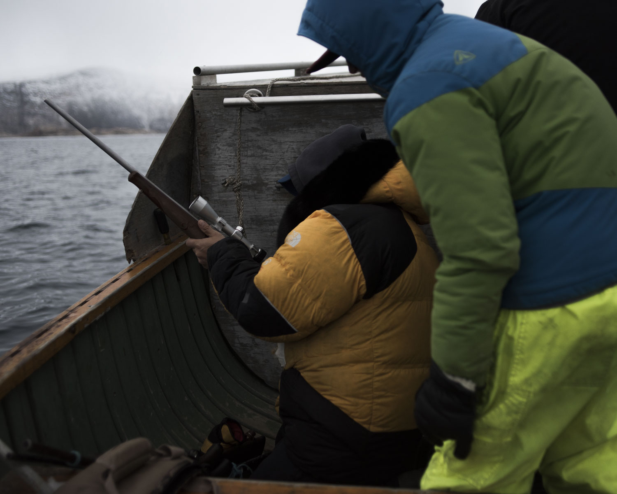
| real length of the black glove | 0.22 m |
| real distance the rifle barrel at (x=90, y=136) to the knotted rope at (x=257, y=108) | 0.63 m |
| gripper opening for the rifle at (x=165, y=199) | 0.05 m |
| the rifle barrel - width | 0.02 m |
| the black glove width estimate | 0.13 m |
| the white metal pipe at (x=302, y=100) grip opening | 0.03 m |
